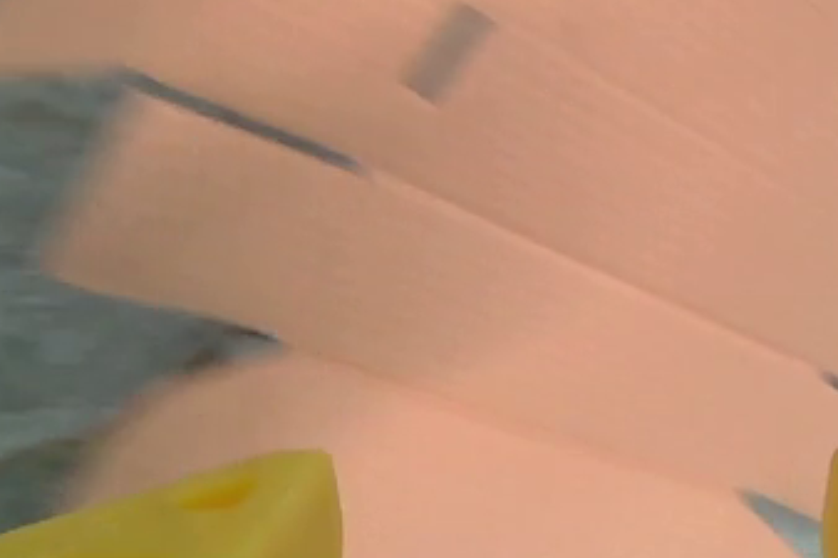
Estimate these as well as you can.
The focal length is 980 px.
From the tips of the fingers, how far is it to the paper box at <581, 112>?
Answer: 4.5 inches
